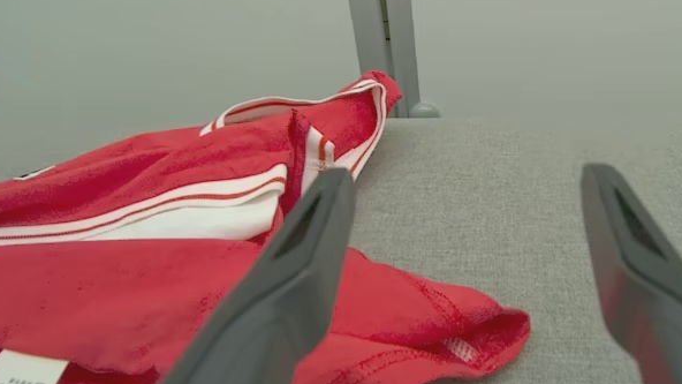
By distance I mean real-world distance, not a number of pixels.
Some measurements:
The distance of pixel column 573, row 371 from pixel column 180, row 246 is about 171 mm.
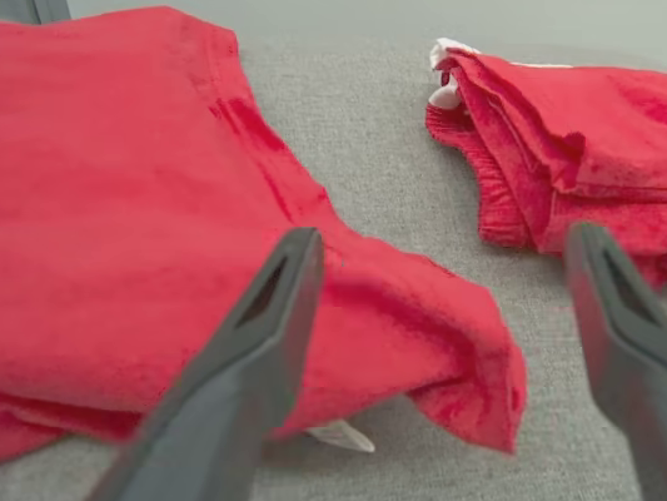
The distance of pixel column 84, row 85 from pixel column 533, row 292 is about 192 mm.
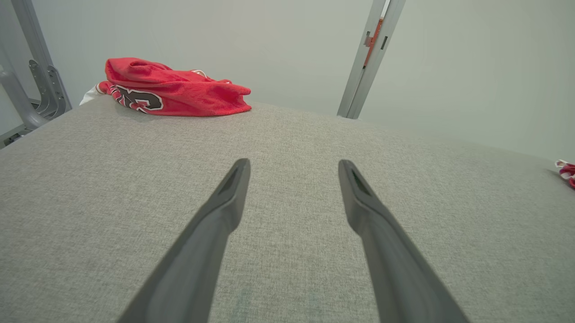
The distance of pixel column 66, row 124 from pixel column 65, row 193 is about 146 mm.
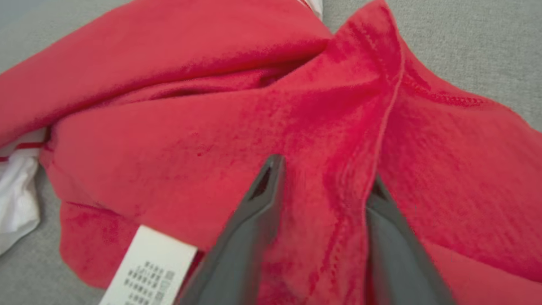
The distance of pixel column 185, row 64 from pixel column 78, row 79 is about 57 mm.
